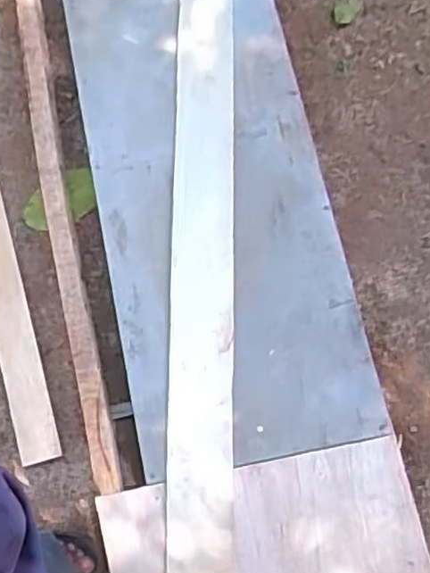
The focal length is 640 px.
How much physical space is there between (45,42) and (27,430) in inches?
30.67

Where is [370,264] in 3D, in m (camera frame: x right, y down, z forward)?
(0.286, -0.031, 1.213)

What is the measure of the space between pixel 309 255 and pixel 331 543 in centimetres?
49.3

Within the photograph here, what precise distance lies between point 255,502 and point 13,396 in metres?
0.47

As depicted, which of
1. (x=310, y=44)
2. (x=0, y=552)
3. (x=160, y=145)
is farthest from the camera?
(x=310, y=44)

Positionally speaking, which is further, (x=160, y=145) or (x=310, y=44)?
(x=310, y=44)

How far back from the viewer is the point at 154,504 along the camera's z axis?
96.0 centimetres

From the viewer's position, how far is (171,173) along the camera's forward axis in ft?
4.02

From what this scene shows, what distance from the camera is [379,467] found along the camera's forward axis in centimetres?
97.0

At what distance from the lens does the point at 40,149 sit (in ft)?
4.22

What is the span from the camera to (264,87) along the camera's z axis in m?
1.30

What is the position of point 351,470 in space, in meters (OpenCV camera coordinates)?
(0.216, 0.289, 0.967)

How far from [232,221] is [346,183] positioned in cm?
27.7

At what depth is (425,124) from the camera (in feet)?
4.42

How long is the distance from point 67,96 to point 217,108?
13.23 inches

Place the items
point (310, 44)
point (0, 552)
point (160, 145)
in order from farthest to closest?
1. point (310, 44)
2. point (160, 145)
3. point (0, 552)

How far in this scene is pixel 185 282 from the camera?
1.13 m

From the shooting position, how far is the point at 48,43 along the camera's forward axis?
1.43 metres

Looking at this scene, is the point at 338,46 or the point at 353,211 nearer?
the point at 353,211

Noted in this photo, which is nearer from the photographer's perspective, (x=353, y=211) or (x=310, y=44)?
(x=353, y=211)

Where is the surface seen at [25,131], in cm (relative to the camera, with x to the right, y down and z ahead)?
(-36.5, -28.1, 134.7)

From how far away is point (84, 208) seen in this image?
1.26 m

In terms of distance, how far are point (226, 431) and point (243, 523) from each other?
0.15 m
